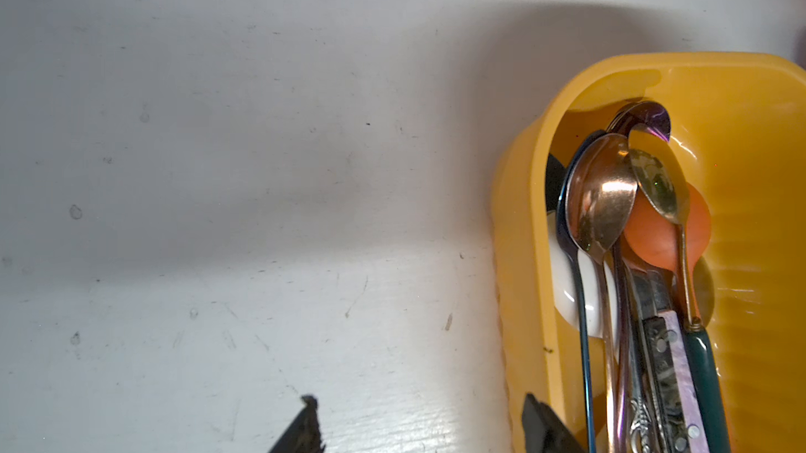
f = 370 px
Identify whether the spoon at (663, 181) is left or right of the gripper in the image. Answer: right
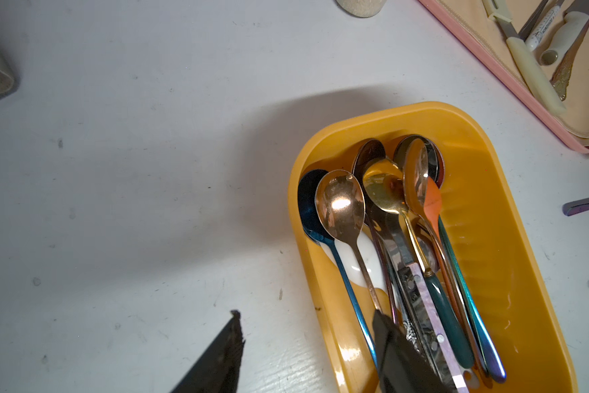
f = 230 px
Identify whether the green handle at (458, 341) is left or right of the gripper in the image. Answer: right
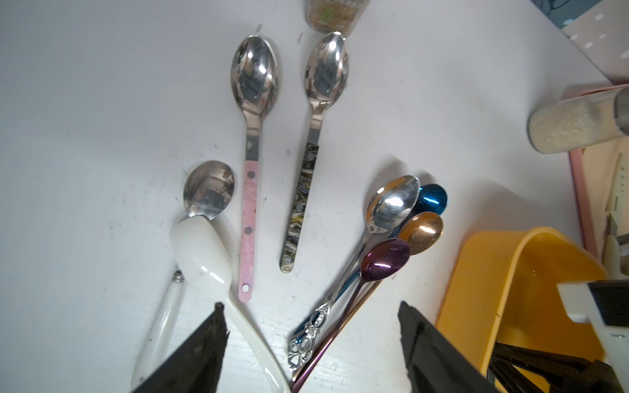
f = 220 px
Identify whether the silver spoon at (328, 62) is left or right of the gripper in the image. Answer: right
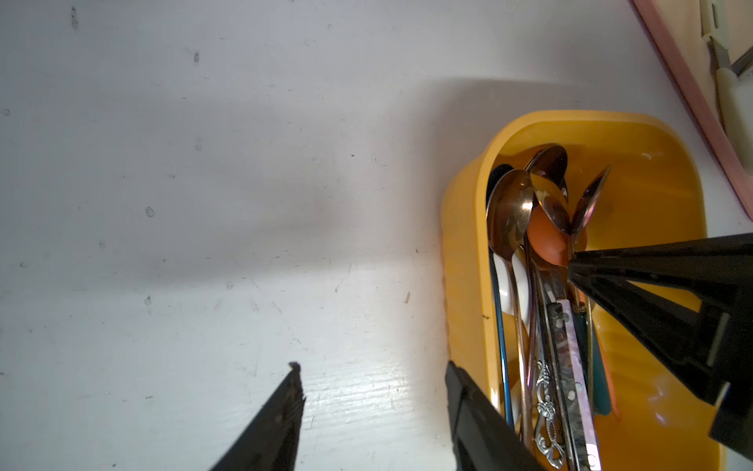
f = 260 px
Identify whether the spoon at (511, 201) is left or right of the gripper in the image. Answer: right
